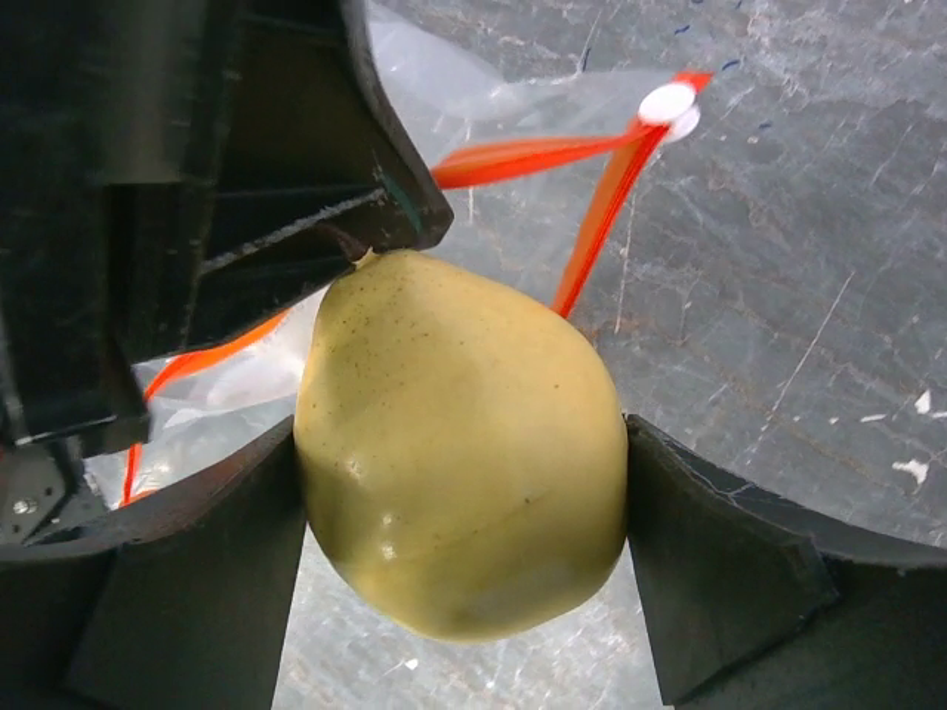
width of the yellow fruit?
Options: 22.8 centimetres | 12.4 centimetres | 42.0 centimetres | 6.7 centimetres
6.7 centimetres
